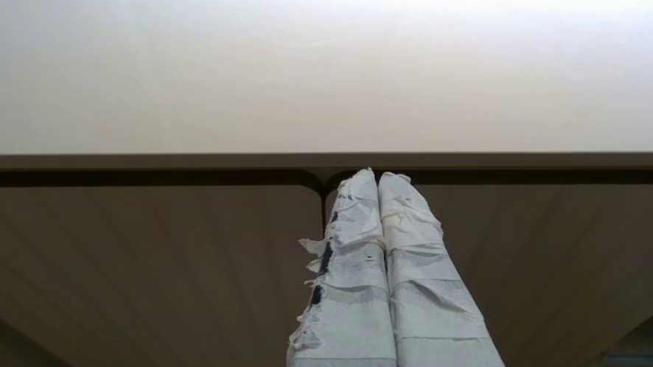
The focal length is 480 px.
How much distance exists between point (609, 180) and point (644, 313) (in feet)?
0.992

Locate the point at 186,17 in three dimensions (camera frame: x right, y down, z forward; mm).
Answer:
(-127, -151, 453)

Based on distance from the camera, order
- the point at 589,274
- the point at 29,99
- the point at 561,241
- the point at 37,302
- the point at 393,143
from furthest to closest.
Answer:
the point at 37,302 → the point at 589,274 → the point at 561,241 → the point at 29,99 → the point at 393,143

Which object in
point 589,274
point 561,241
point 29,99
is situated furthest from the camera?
point 589,274

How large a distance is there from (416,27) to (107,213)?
1.024 feet

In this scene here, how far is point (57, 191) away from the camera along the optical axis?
379 mm

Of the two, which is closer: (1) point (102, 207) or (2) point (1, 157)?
(2) point (1, 157)

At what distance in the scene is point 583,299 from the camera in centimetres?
53.3

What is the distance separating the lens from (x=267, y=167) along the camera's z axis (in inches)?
14.11

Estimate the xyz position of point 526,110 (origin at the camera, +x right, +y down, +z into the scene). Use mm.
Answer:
(155, -56, 372)

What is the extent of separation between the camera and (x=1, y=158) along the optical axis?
1.164 feet

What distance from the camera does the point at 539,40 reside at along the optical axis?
1.401 ft

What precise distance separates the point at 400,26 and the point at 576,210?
0.728 feet

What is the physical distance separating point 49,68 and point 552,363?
76.4 cm

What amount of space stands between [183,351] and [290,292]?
25.6 centimetres

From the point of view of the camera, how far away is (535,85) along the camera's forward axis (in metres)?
0.391

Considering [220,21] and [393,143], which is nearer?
[393,143]

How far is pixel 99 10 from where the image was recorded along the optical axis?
463 mm

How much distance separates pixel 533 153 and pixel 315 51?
19.8cm

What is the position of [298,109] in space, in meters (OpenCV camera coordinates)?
(-0.021, -0.056, 0.374)

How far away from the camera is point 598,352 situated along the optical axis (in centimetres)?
67.4

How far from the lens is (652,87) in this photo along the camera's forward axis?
1.275ft

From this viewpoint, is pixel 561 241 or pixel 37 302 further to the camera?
pixel 37 302
